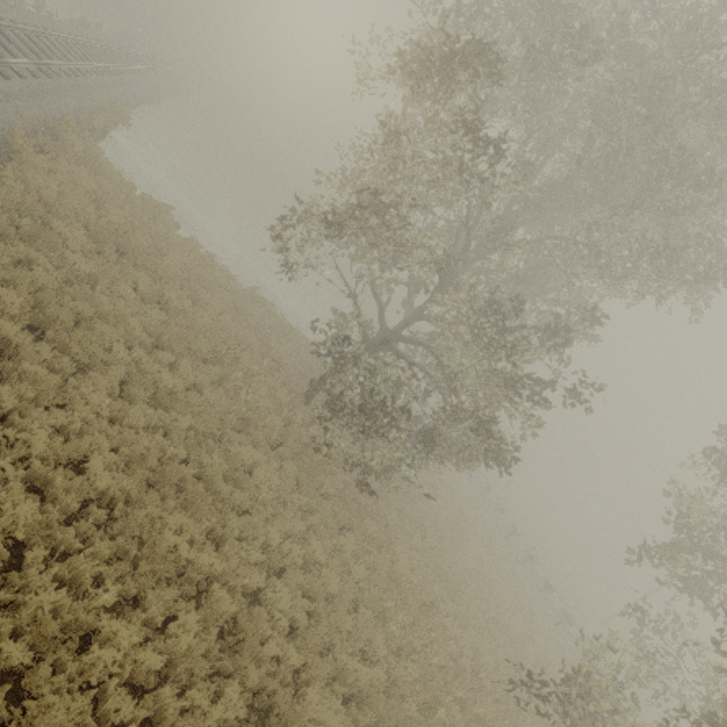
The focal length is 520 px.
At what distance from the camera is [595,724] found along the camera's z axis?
36.9 ft

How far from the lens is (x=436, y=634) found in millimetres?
13468

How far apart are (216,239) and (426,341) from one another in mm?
15353

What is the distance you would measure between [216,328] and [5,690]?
39.2 feet

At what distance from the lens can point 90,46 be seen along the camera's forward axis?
99.5 ft

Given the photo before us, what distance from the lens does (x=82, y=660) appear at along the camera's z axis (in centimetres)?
610

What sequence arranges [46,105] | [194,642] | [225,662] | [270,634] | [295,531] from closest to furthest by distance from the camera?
1. [194,642]
2. [225,662]
3. [270,634]
4. [295,531]
5. [46,105]

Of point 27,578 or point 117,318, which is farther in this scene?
point 117,318

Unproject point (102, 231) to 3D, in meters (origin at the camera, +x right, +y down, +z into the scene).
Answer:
(-7.01, -3.51, 13.93)

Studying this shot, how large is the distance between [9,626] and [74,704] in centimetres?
113

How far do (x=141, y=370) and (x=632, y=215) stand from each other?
43.3 ft

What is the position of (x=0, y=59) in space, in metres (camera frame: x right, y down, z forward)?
(-10.93, -9.12, 15.74)

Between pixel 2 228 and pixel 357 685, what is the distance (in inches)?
446

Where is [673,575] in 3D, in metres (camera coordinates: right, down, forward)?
(8.65, 5.95, 14.75)

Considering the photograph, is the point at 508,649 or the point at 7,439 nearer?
the point at 7,439

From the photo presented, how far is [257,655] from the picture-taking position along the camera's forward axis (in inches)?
324

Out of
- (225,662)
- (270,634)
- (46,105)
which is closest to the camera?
(225,662)

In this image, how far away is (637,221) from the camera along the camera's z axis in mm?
13411

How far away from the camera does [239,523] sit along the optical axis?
33.0 ft

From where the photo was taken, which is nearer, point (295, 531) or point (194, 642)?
point (194, 642)

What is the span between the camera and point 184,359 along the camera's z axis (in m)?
12.6
